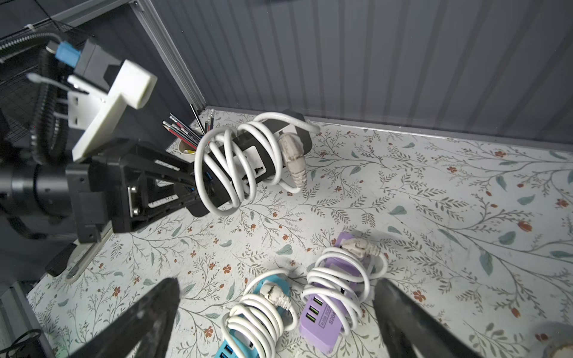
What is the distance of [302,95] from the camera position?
603 mm

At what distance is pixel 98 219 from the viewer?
0.525 feet

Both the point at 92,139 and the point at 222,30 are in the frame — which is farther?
the point at 222,30

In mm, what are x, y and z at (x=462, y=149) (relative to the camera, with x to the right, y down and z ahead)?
(387, -51, 420)

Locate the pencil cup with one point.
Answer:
(185, 148)

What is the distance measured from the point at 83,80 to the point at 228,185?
0.135m

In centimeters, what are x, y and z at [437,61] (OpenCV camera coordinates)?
(31.3, -20.8, 39.1)

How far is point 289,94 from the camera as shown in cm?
62.3

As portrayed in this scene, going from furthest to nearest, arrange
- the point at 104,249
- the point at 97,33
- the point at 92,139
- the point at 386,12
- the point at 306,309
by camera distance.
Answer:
the point at 97,33 > the point at 104,249 > the point at 386,12 > the point at 306,309 > the point at 92,139

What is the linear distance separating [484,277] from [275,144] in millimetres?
359

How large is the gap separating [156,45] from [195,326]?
787 millimetres

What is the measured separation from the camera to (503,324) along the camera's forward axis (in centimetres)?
26.1

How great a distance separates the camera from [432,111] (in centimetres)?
46.3

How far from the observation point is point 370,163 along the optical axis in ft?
1.509

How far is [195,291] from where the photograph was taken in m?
0.392

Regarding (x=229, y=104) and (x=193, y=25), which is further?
(x=229, y=104)

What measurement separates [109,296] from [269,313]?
0.388 meters

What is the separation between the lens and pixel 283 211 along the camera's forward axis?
0.446 metres
